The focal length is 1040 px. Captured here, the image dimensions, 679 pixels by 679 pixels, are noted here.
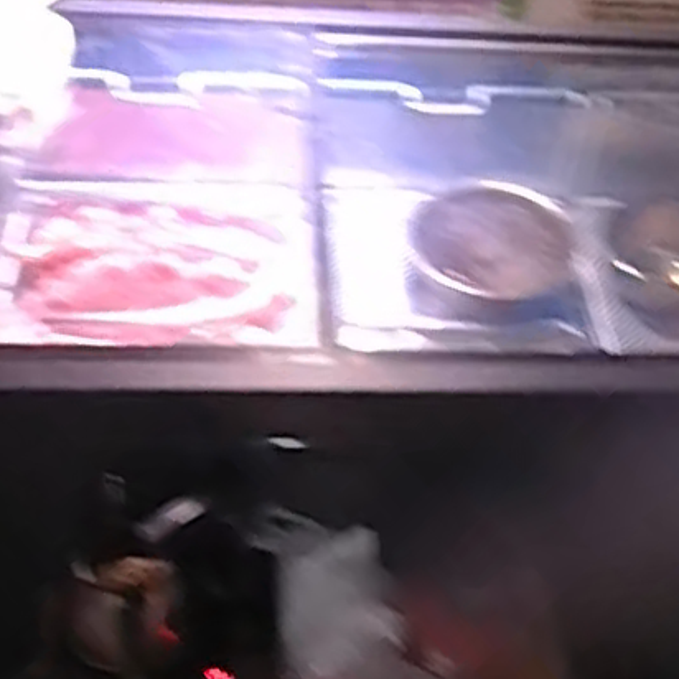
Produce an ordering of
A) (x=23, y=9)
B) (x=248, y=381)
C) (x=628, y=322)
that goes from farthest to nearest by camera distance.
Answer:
1. (x=628, y=322)
2. (x=23, y=9)
3. (x=248, y=381)

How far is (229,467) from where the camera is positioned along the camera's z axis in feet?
3.72

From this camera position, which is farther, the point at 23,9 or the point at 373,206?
the point at 373,206

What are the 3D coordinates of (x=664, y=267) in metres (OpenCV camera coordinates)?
(0.551, -0.121, 1.734)

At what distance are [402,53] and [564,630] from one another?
2.987 feet

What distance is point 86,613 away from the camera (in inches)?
43.24

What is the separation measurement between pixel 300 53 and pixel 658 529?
2.942ft

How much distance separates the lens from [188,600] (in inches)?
47.53

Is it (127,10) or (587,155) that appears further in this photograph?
(587,155)

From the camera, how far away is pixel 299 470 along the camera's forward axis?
46.24 inches

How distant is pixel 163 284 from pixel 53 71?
34.4cm

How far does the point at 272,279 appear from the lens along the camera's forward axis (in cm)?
155.1

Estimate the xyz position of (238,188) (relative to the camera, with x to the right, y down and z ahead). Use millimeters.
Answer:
(-159, -239, 1664)

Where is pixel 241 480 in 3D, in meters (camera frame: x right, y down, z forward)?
(-0.108, 0.156, 1.151)

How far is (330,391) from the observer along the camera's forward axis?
1.07 meters

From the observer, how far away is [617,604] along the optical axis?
1.31 meters

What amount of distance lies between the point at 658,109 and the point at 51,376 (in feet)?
3.81

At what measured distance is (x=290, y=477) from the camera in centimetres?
117.0

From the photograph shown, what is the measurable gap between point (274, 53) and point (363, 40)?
14.2 cm

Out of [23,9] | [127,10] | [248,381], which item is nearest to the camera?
[248,381]

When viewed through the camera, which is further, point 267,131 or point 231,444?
point 267,131

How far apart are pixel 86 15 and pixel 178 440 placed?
0.78 m

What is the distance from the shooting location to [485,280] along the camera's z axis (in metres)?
1.62
